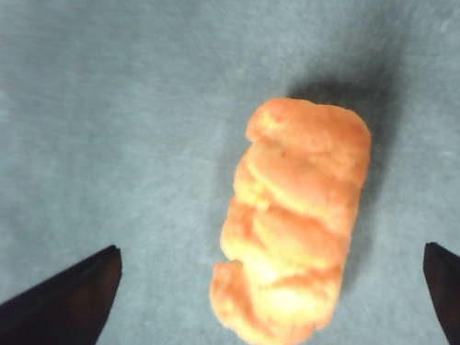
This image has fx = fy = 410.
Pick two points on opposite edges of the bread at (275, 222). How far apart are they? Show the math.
Actual span: about 5.3 cm
Edges: (228, 211), (349, 239)
Apparent span = sqrt((349 - 228)^2 + (239 - 211)^2) = 124 px
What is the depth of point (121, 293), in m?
0.249
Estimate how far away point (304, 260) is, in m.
0.156
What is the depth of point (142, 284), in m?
0.243
